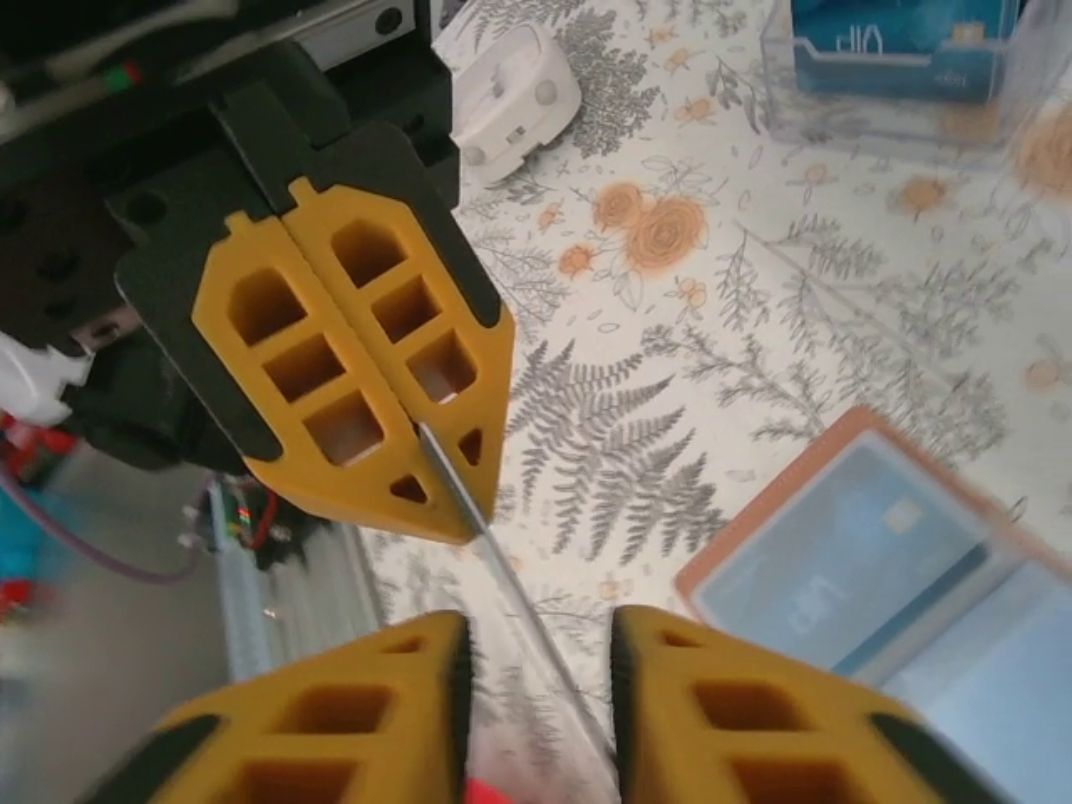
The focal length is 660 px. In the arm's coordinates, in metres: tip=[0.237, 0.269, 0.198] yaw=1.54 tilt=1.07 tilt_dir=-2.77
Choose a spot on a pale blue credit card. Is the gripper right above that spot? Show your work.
Pale blue credit card: at (873, 543)
Where the gripper would land: (851, 697)
Gap right in the picture ~ 0.020 m
Gap up in the picture ~ 0.048 m
Picture right, in the arm's axes = (cos(yaw), sin(yaw)) = (cos(1.54), sin(1.54)) = (0.031, 1.000)
Picture up, in the arm's axes = (-sin(yaw), cos(yaw)) = (-1.000, 0.031)
Move = gap right * picture right + gap up * picture up = 0.020 * (0.031, 1.000) + 0.048 * (-1.000, 0.031) = (-0.047, 0.021) m
Target = tip + move = (0.237, 0.269) + (-0.047, 0.021) = (0.190, 0.290) m
Length of the move = sqrt((-0.047)**2 + 0.021**2) = 0.051 m
Lined up (within 0.02 m)? 0.051 >= 0.02, so no
